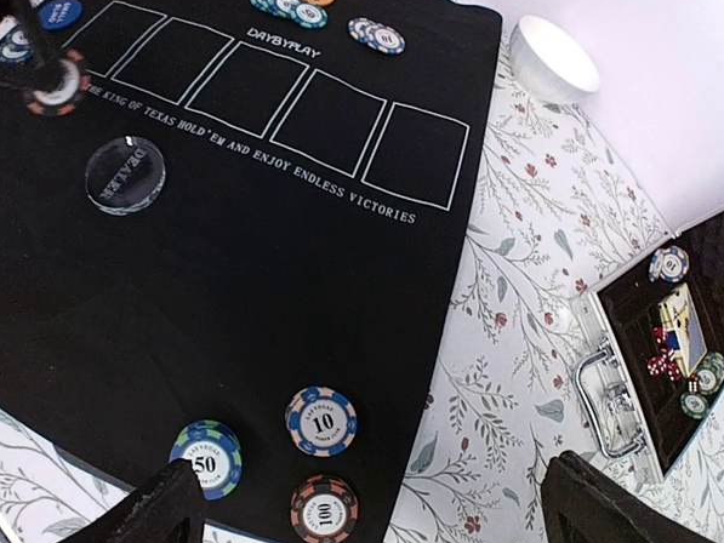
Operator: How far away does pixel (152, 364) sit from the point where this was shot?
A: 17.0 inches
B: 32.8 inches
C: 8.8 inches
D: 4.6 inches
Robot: C
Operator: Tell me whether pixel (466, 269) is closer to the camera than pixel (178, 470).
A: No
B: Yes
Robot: A
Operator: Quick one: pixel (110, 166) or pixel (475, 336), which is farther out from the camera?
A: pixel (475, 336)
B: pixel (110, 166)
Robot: A
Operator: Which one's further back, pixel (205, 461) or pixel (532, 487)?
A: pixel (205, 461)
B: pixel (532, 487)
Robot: B
